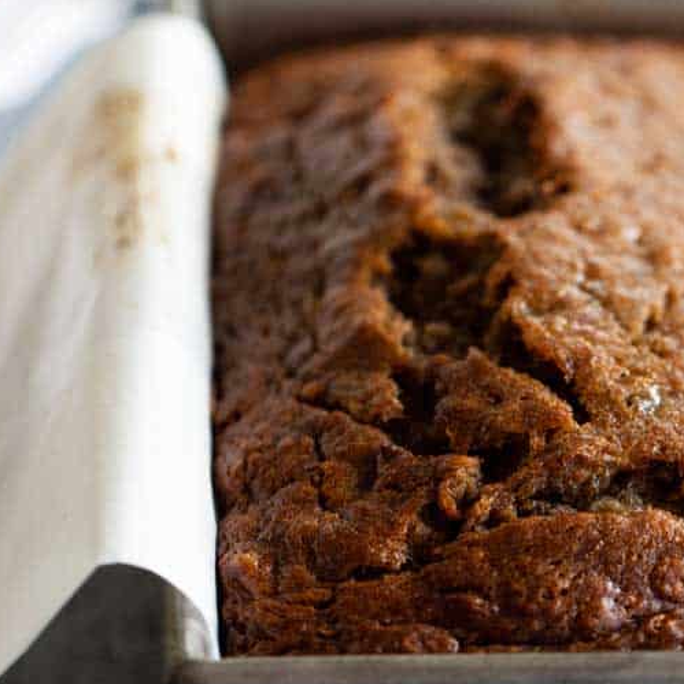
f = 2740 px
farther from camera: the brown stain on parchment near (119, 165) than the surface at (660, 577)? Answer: Yes.
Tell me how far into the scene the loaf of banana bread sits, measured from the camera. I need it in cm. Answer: About 43.0 cm.
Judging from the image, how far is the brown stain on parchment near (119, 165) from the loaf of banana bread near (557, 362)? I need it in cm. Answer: About 9.9 cm.
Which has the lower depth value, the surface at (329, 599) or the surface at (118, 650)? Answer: The surface at (329, 599).
